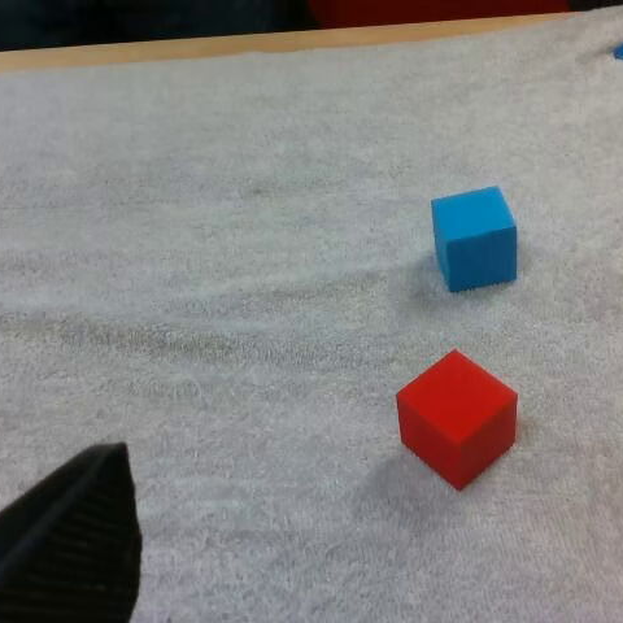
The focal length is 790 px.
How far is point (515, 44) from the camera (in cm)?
64.4
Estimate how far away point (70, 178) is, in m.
0.588
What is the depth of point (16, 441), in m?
0.419
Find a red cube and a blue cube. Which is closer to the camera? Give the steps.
Red cube: at (456, 409), depth ≈ 35.6 cm
Blue cube: at (475, 234), depth ≈ 43.2 cm
Compare the depths: 35.6 < 43.2
Closer to the camera: red cube
